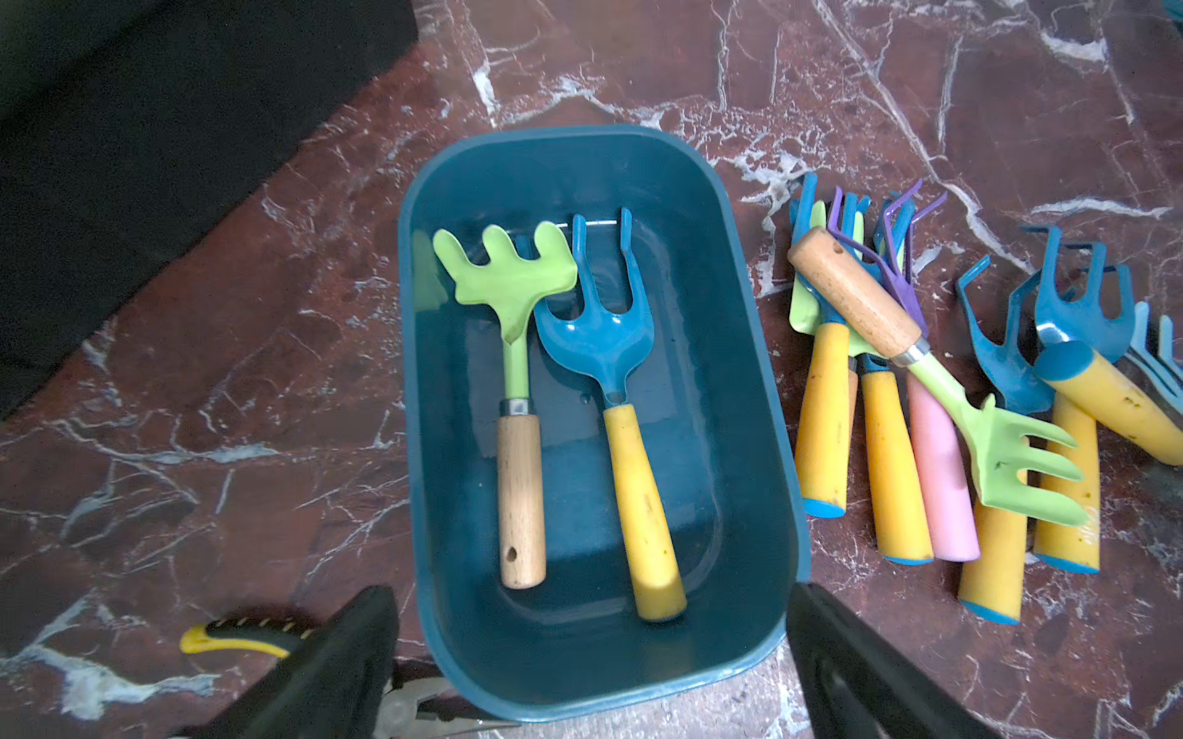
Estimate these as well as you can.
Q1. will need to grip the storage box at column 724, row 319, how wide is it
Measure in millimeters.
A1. About 165 mm, judging by the image.

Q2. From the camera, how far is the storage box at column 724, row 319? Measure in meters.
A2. Estimated at 0.22 m.

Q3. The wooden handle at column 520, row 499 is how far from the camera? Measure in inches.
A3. Roughly 8 in.

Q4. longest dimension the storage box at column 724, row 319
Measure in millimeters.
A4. It measures roughly 243 mm.

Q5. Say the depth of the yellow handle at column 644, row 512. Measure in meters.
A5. Maybe 0.21 m.

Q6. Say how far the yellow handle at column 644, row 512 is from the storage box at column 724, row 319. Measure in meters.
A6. I get 0.10 m.

